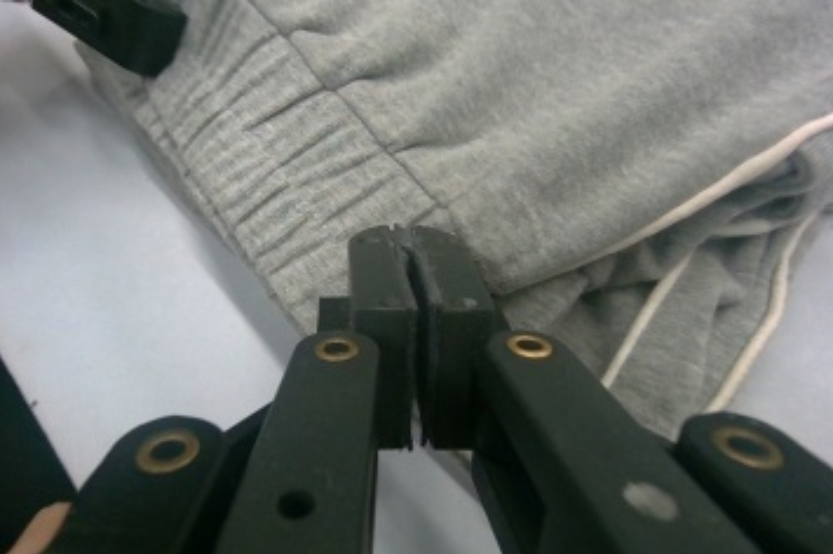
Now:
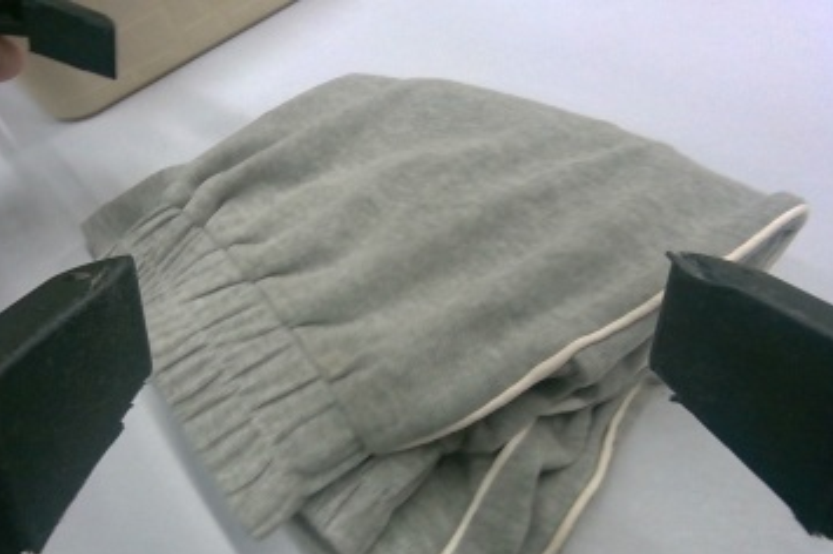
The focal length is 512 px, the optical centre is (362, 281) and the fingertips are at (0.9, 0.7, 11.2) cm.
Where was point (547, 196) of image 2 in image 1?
out of view
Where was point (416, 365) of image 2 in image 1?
[566, 174]
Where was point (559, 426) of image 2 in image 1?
[723, 255]
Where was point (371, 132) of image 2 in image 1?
out of view
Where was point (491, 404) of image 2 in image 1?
[673, 214]
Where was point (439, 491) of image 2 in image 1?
[564, 336]
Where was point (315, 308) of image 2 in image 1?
[425, 123]
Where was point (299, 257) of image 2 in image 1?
[396, 55]
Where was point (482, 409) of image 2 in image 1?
[660, 221]
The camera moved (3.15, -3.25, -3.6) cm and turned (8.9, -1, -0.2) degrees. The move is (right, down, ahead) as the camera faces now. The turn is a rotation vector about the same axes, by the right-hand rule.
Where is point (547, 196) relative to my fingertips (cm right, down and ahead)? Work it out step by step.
Same point in image 1: out of view, so can't triangulate
Depth by eye ≈ 19.1 cm
Right of the camera = (x − centre x) × depth ÷ focal length = (547 − 362) × 19.1 ÷ 512 = 6.9 cm
Down from the camera = (y − centre y) × depth ÷ focal length = (196 − 281) × 19.1 ÷ 512 = -3.2 cm
From the fingertips = (right, down, depth) − fingertips = (6.9, -3.2, 19.1) − (0.9, 0.7, 11.2) = (6.0, -3.9, 7.9) cm
Between the fingers? no
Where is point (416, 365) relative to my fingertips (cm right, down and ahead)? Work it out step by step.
Same point in image 1: (566, 174)
Lens distortion: small
Corrected for the turn = (566, 174) rotated by (-8.9, 1, 0.2) degrees = (572, 255)
Shift in x = 572 − 416 = 156 px
Pixels from centre = 572 − 362 = 210 px
Depth = (focal length × move right − pixels from centre × move ahead) ÷ shift = (512 × 3.15 − 210 × (-3.6)) ÷ 156 = (1612.8 − (-756)) ÷ 156 = 2368.8 ÷ 156 = 15.2 cm
Right of the camera = (x − centre x) × depth ÷ focal length = (416 − 362) × 15.2 ÷ 512 = 1.6 cm
Down from the camera = (y − centre y) × depth ÷ focal length = (365 − 281) × 15.2 ÷ 512 = 2.5 cm
From the fingertips = (right, down, depth) − fingertips = (1.6, 2.5, 15.2) − (0.9, 0.7, 11.2) = (0.7, 1.8, 4.0) cm
Between the fingers? no
